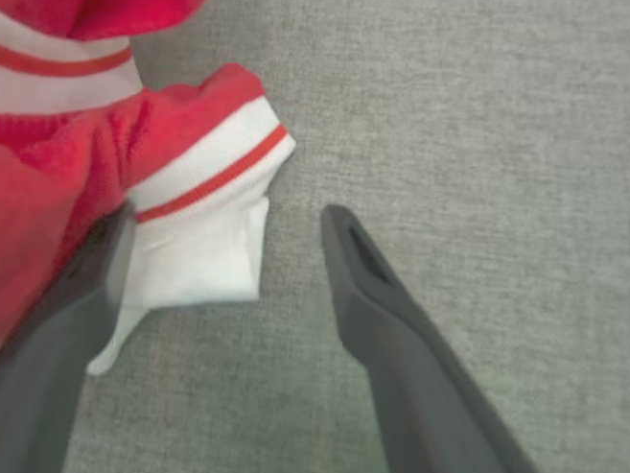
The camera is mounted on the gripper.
white striped cuff pixel: (x=206, y=254)
the spot at (x=268, y=124) depth from viewpoint: 12 cm
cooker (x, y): not in the image
